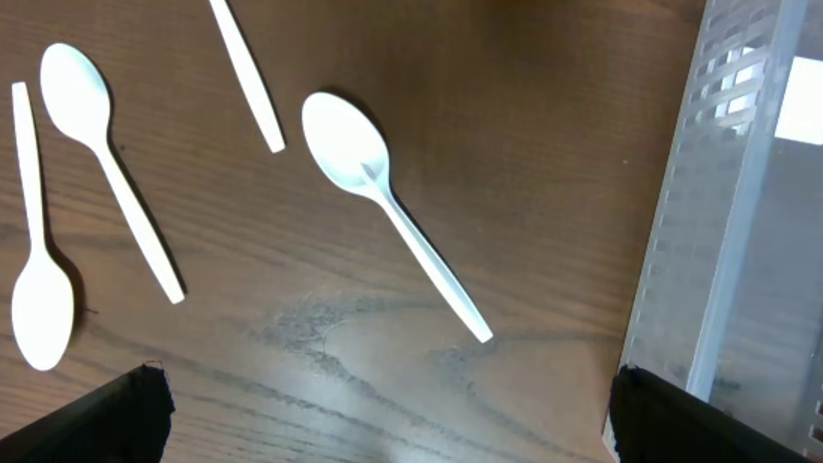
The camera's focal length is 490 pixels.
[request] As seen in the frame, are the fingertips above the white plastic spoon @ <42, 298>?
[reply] no
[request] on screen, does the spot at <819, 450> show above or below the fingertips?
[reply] below
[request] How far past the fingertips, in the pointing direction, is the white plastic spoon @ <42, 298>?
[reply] around 16.2cm
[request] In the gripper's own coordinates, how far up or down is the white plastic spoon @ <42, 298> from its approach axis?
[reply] down 9.2cm
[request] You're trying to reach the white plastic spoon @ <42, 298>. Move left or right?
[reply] left
